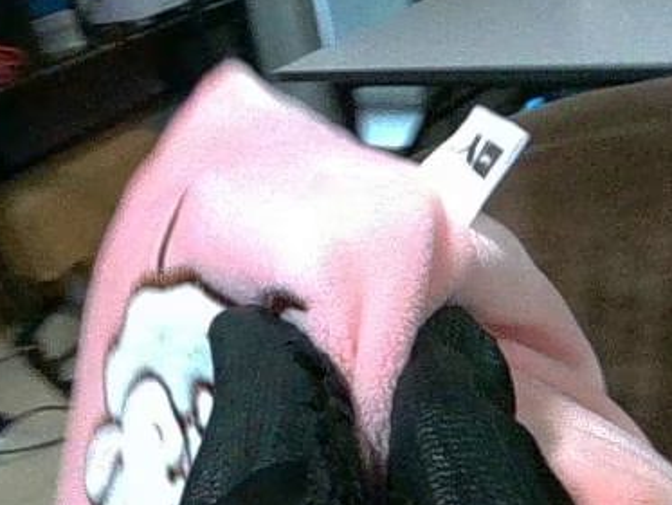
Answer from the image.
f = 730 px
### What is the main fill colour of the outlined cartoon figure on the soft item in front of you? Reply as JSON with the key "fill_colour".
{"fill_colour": "white"}

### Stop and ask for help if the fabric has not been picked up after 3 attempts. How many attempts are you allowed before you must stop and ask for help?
3 attempts

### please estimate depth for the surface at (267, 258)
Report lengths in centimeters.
9.5

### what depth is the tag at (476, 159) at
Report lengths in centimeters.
11.4

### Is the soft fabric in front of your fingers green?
No, the fabric is pink.

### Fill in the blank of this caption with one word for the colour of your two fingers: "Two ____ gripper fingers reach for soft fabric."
Black

